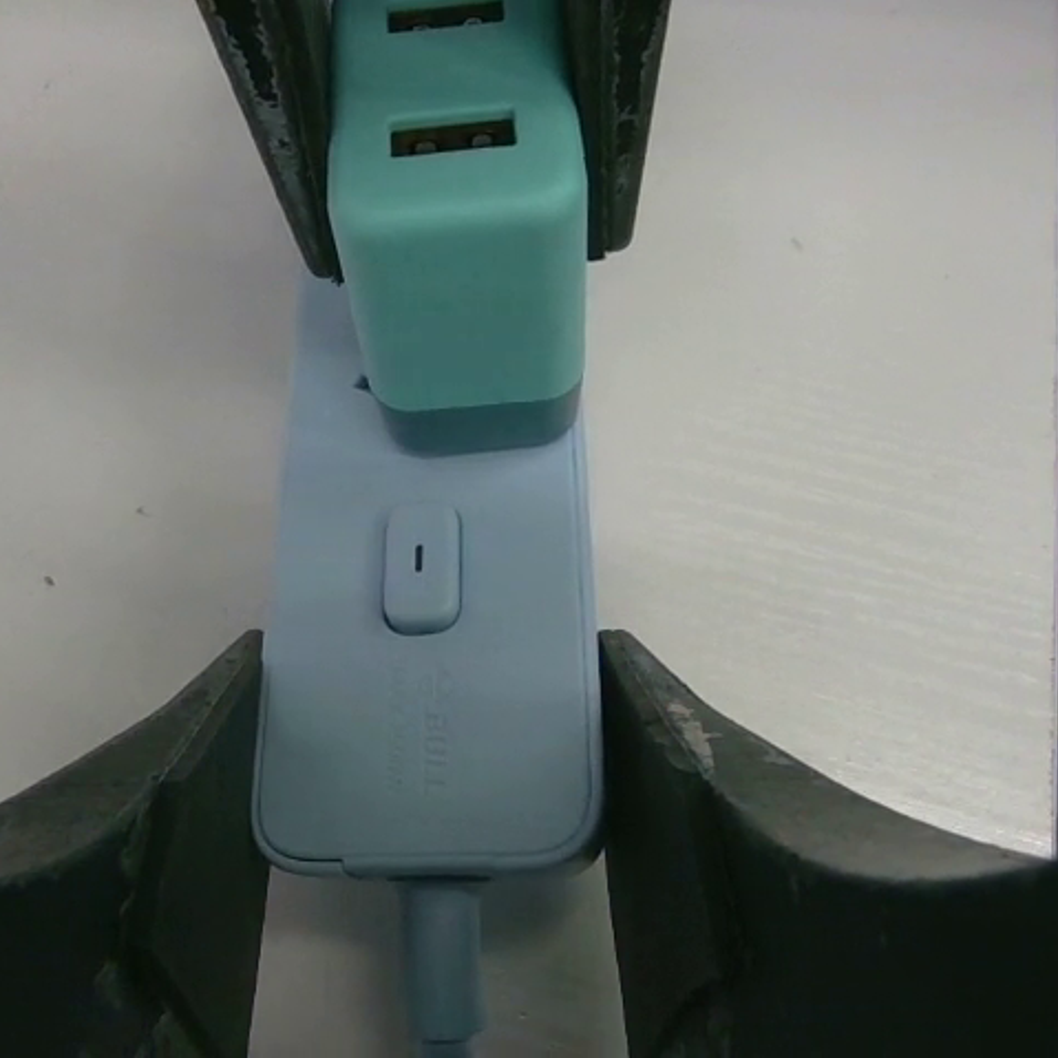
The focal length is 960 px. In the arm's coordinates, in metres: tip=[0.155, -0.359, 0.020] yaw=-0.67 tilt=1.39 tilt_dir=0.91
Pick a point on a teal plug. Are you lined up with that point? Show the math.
Teal plug: at (456, 142)
Where the gripper would land, going straight down: (441, 650)
Error right in the picture: about 0.008 m
Error up in the picture: about 0.023 m
Picture right, in the arm's axes = (cos(yaw), sin(yaw)) = (cos(-0.67), sin(-0.67)) = (0.784, -0.621)
Picture up, in the arm's axes = (-sin(yaw), cos(yaw)) = (0.621, 0.784)
Move = error right * picture right + error up * picture up = 0.008 * (0.784, -0.621) + 0.023 * (0.621, 0.784) = (0.021, 0.013) m
Goal = tip + move = (0.155, -0.359) + (0.021, 0.013) = (0.176, -0.346) m
Distance to move = sqrt(0.021^2 + 0.013^2) = 0.025 m
Lined up (within 0.02 m)? 0.025 >= 0.02, so no
